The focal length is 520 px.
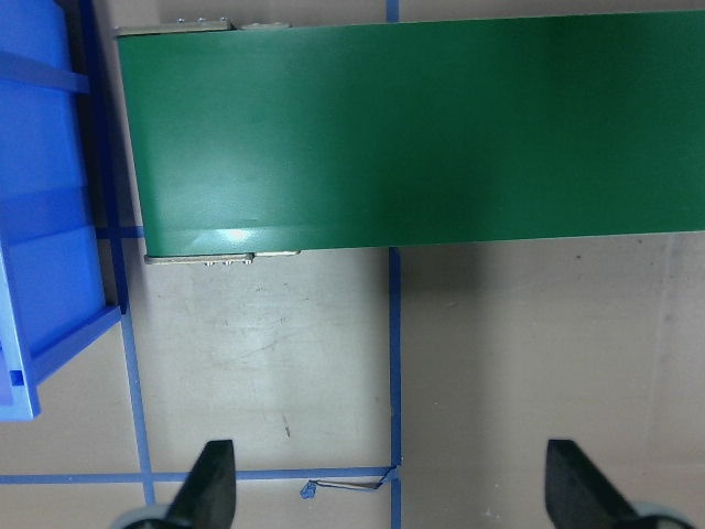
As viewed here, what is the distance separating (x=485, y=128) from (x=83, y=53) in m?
0.320

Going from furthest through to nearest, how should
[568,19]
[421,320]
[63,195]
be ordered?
[421,320] → [63,195] → [568,19]

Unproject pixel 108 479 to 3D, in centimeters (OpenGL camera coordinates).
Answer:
(-24.7, -21.0, -50.0)

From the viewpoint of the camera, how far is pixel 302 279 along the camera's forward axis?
45.5 centimetres

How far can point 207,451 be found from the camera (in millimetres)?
133

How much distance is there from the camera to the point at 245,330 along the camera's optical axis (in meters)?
0.466

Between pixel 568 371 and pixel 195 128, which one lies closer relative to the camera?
pixel 195 128

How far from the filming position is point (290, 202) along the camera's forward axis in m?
0.374

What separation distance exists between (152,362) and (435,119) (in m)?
0.330

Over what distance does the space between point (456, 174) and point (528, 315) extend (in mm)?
166

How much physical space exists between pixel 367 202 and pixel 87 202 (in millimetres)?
240

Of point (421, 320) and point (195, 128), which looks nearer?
point (195, 128)

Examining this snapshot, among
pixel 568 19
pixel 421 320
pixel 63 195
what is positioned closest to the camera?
pixel 568 19

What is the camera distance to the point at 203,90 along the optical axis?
359mm

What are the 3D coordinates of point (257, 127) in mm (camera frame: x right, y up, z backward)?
(-74, 97, -365)

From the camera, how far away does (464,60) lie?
0.358 meters

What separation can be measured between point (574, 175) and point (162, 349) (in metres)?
0.378

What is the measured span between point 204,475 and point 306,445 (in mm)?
393

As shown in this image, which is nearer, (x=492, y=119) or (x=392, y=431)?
(x=492, y=119)

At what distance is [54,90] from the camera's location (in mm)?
385

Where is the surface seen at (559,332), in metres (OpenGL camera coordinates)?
(0.180, -0.062, -0.469)

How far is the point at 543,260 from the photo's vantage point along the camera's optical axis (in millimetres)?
452

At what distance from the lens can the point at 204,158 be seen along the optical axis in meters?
0.368
